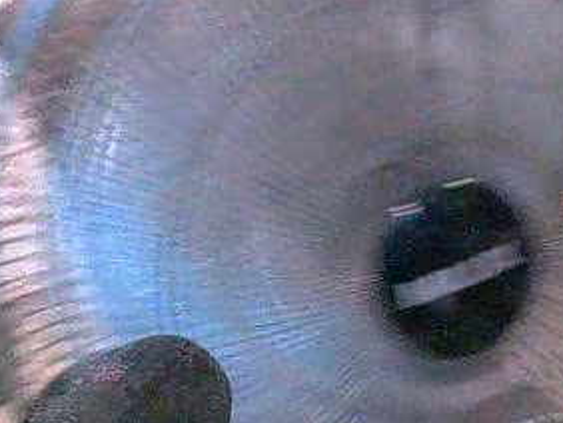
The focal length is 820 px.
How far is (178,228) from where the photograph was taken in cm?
35.4

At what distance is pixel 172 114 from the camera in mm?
357

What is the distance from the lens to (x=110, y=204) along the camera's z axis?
35.4 centimetres

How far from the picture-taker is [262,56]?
359mm

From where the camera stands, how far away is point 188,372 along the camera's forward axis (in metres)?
0.094

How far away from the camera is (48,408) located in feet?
0.258

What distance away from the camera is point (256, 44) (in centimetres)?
36.0
